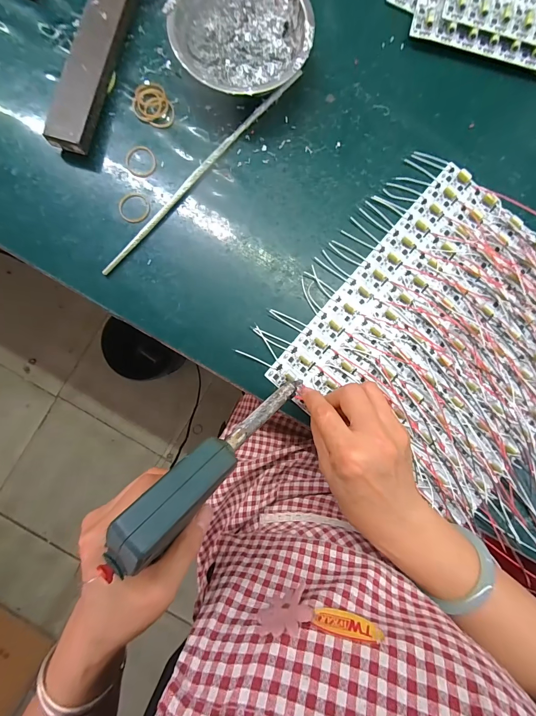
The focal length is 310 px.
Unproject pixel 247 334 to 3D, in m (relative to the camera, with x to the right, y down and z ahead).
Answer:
(-0.020, -0.023, 0.308)

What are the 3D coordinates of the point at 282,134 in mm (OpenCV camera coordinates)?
(15, -226, 316)

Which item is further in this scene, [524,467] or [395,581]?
[524,467]

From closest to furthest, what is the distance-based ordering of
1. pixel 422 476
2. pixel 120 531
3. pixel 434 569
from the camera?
1. pixel 120 531
2. pixel 434 569
3. pixel 422 476

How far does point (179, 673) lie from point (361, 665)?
0.10m

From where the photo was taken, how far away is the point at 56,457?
1011 mm

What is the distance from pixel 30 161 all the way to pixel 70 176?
0.04 metres

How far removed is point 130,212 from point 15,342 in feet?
3.06

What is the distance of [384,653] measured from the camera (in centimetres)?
17.7

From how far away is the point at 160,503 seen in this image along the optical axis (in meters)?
0.18

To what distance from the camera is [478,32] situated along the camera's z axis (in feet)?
1.00

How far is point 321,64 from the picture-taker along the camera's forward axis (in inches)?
12.63

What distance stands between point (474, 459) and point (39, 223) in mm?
483

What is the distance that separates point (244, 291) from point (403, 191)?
0.19 m

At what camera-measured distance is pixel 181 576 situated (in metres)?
0.21

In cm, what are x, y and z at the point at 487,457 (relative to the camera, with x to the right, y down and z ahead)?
(21.3, 9.6, 30.4)

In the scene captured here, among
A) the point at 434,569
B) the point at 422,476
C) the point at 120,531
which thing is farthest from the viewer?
the point at 422,476

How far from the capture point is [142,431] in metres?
1.03

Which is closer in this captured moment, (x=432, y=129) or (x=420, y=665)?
(x=420, y=665)

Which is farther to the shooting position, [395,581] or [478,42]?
[478,42]

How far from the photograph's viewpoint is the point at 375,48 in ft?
1.05

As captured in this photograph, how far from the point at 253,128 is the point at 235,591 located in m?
0.41

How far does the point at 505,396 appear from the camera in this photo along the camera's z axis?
12.01 inches
